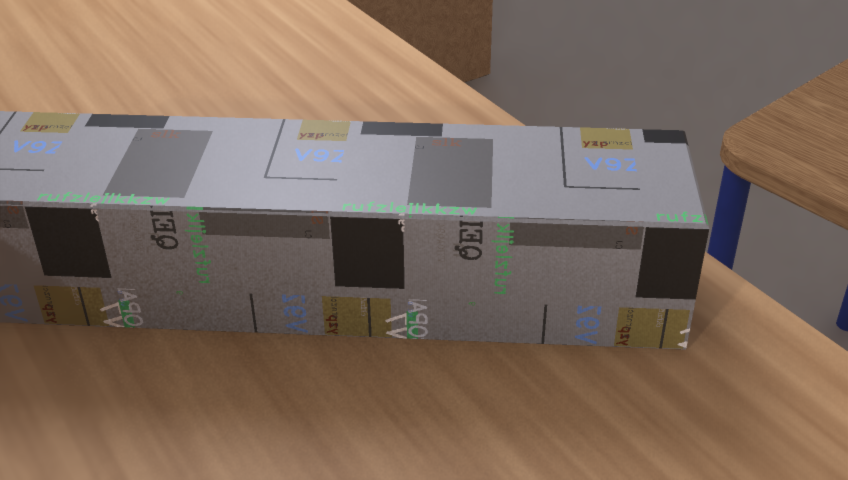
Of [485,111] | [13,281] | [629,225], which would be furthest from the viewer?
[485,111]

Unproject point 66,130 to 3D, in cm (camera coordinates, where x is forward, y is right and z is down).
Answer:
(25.7, -8.7, -2.7)

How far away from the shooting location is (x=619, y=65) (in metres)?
2.108

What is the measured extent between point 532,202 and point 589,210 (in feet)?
0.041

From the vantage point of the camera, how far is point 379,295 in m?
0.242

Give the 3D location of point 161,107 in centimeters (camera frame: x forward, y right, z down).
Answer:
(33.8, -8.4, -4.2)

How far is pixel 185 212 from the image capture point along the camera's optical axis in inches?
9.10

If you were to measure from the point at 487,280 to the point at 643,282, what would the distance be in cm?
3.4

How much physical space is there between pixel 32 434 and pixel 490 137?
0.123 m

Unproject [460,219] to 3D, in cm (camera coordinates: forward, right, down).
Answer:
(22.8, 0.8, -0.4)

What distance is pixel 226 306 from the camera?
24.7 centimetres

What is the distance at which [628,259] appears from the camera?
23.1cm

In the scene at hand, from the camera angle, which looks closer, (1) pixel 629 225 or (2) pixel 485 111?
(1) pixel 629 225

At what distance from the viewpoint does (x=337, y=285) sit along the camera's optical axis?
241mm

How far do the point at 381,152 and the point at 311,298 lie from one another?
1.49 inches

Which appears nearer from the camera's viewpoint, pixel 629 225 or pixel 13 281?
pixel 629 225

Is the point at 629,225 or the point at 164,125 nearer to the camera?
the point at 629,225

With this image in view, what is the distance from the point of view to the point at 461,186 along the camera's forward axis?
0.237 metres

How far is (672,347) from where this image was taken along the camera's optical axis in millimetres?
246

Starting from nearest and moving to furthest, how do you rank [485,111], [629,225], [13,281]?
[629,225]
[13,281]
[485,111]

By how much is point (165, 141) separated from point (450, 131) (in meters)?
0.068

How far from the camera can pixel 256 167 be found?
243 mm

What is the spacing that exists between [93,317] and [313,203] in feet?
0.209
